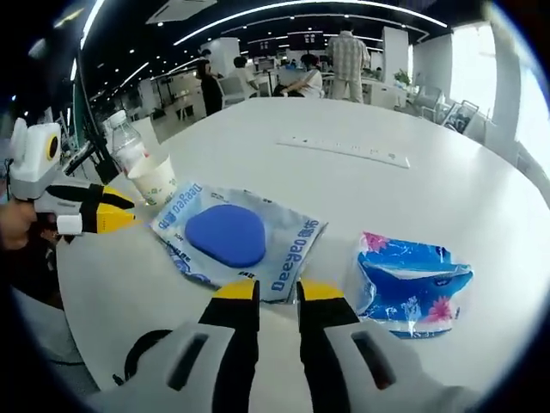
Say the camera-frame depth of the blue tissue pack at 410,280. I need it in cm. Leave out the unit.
11
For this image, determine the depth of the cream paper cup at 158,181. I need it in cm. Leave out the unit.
21
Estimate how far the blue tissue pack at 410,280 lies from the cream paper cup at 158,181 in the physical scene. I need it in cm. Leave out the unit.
30
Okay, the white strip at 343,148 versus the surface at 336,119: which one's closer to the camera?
white strip at 343,148
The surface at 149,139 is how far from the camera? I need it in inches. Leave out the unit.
59
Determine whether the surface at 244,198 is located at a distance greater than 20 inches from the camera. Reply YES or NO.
NO
